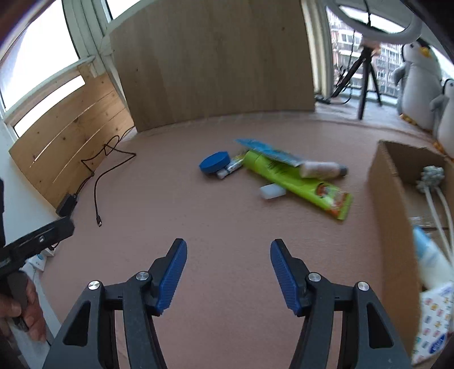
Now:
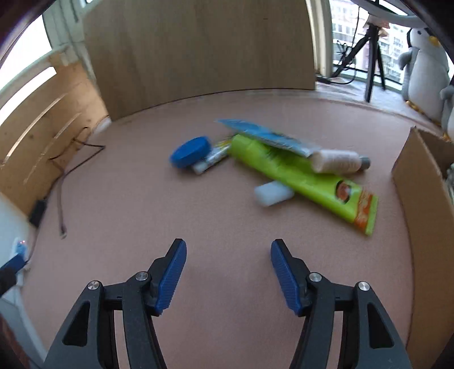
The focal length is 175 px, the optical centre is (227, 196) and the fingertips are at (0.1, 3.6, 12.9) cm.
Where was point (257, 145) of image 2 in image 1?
[262, 158]
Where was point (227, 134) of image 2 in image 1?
[242, 150]
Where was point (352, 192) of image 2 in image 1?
[330, 190]
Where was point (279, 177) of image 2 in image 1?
[276, 181]
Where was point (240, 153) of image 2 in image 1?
[250, 164]
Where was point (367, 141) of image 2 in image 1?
[351, 153]
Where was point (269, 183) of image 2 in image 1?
[269, 185]
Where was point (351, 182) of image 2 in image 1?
[330, 184]
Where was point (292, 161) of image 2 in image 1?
[286, 170]
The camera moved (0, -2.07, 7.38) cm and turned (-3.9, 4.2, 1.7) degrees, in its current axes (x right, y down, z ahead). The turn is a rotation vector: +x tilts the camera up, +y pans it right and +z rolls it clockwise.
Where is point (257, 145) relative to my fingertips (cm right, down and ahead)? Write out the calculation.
Match in image 1: (262, 158)
Lens distortion: small
Without the rotation = (262, 158) rotated by (3.9, -4.2, -1.7) degrees = (248, 145)
Disparity in x = 248 - 257 = -9 px, too small to triangulate
Depth by eye ≈ 16.9 cm
Right of the camera ≈ 2.9 cm
Down from the camera ≈ -5.2 cm
Offset = (right, down, depth) - fingertips = (2.9, -5.2, 16.9) - (0.1, 3.6, 12.9) = (2.8, -8.8, 4.0) cm
Between the fingers? no
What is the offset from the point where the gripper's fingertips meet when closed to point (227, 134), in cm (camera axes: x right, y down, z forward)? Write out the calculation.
Match in image 1: (242, 150)
Lens distortion: small
Without the rotation = (242, 150) rotated by (3.9, -4.2, -1.7) degrees = (228, 137)
Disparity in y = 137 - 134 = 3 px, too small to triangulate
Depth by eye ≈ 23.1 cm
Right of the camera ≈ 0.0 cm
Down from the camera ≈ -8.6 cm
Offset = (right, down, depth) - fingertips = (0.0, -8.6, 23.1) - (0.1, 3.6, 12.9) = (-0.1, -12.2, 10.2) cm
Between the fingers? no
